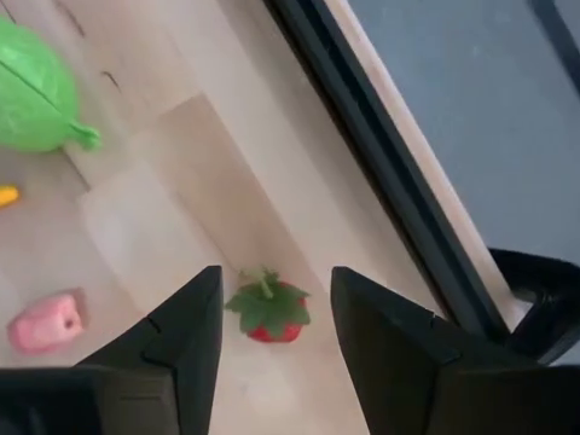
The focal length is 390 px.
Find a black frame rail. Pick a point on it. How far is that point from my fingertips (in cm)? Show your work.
Where the fingertips would meet: at (288, 281), depth ≈ 10.9 cm
Black frame rail: at (308, 25), depth ≈ 19.6 cm
Ahead = object depth - fingertip depth = 19.6 - 10.9 = 8.7 cm
Right of the fingertips ≈ 1.9 cm
Down from the fingertips ≈ -11.3 cm
Straight-line distance = √(ahead² + right² + down²) = √(8.7² + 1.9² + (-11.3)²) = 14.4 cm
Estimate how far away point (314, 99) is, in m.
0.208
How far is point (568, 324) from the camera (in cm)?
18.1
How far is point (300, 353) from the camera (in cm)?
20.8
